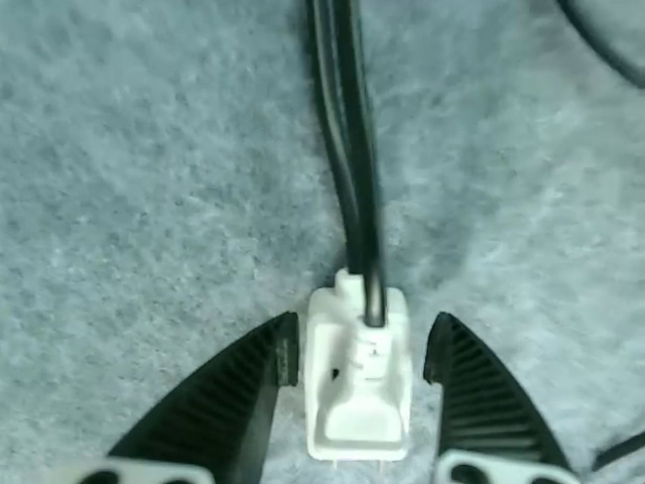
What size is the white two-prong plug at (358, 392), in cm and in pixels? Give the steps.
Physical size: about 4.8 cm
Edges: (358, 275), (358, 459)
Apparent size = 459 - 275 = 184 px
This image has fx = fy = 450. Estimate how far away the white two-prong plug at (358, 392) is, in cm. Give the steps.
Depth = focal length * physical size / apparent size = 450 * 4.8 / 184 = 11.7 cm
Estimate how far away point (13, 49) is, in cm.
10.3
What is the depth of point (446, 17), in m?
0.099
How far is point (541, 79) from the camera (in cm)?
10.4
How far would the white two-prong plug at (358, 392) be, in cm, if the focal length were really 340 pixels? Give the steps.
Depth = focal length * physical size / apparent size = 340 * 4.8 / 184 = 8.9 cm
